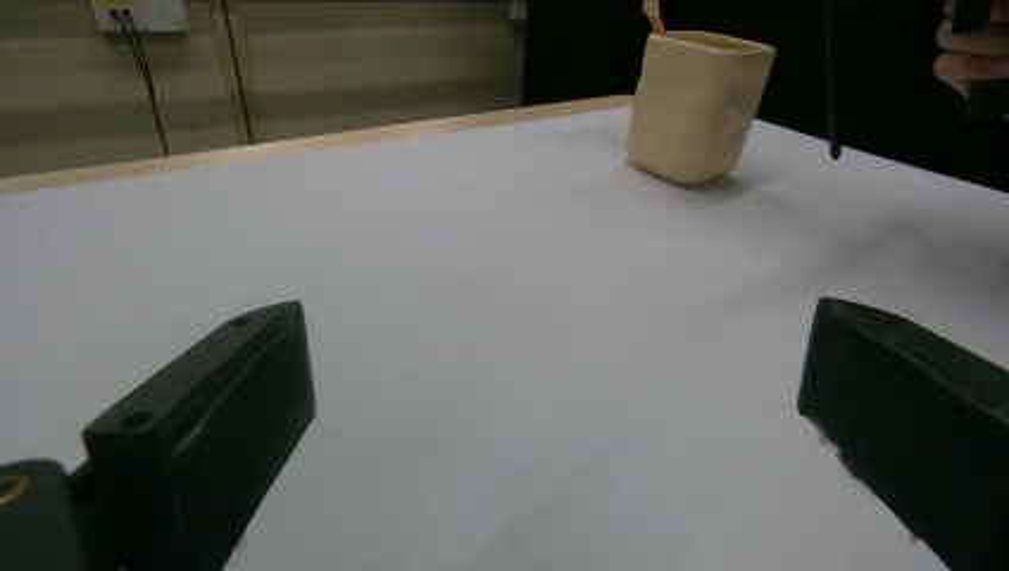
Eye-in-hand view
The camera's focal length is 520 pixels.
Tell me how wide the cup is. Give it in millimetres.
96

